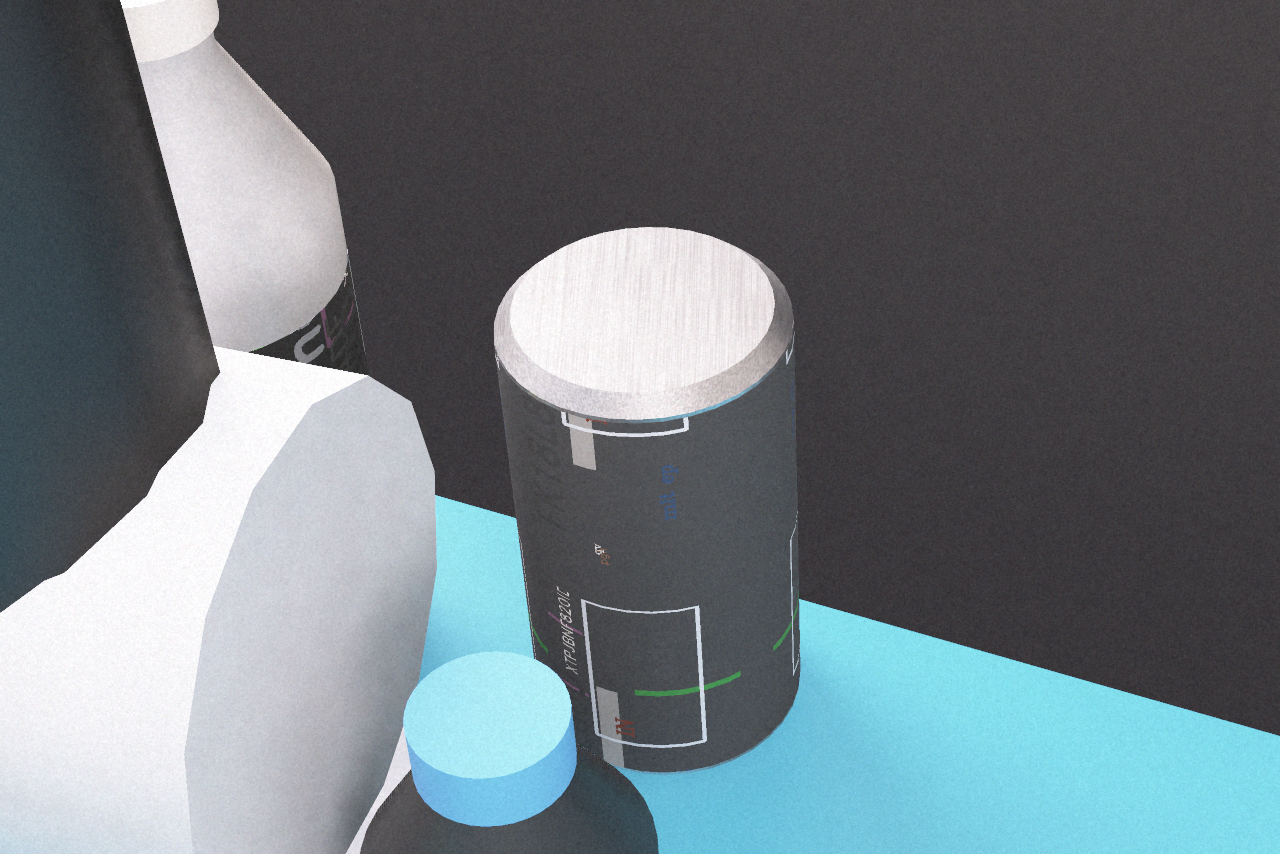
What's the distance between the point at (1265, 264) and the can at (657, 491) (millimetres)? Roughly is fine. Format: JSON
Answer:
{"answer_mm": 473}
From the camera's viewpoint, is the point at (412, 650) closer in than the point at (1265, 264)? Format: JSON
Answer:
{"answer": true}
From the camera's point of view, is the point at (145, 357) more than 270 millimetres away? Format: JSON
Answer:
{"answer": true}
